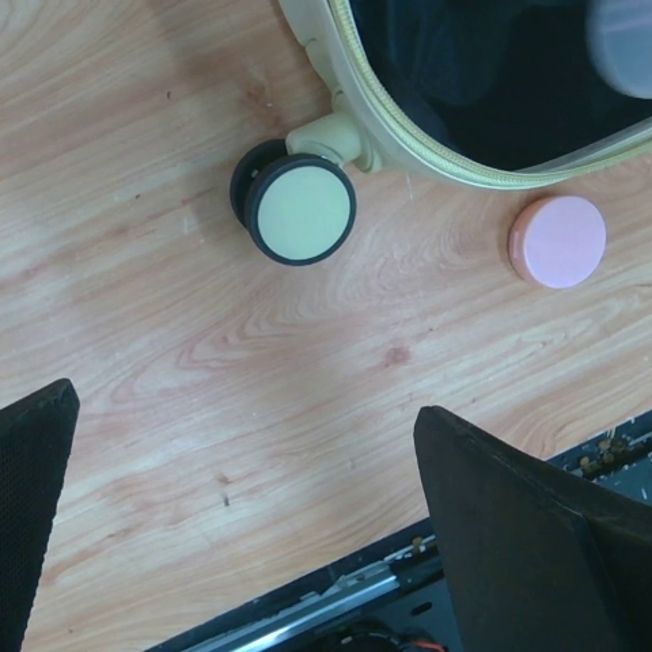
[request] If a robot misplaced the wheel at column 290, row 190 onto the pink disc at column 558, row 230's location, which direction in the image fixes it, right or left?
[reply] left
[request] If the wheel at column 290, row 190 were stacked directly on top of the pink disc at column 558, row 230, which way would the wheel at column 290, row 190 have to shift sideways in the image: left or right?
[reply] right
